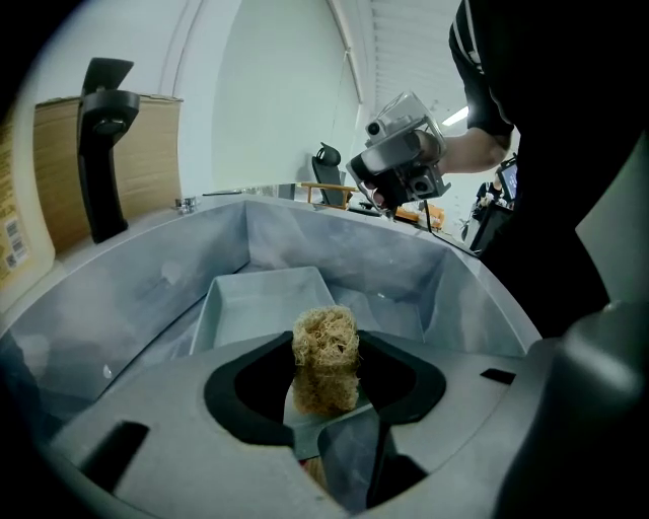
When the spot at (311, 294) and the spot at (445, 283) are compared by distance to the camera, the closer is the spot at (445, 283).
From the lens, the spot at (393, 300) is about 25.0 centimetres away.
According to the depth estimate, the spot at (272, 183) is 86.8 centimetres from the camera.
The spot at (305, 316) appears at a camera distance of 9.6 centimetres.
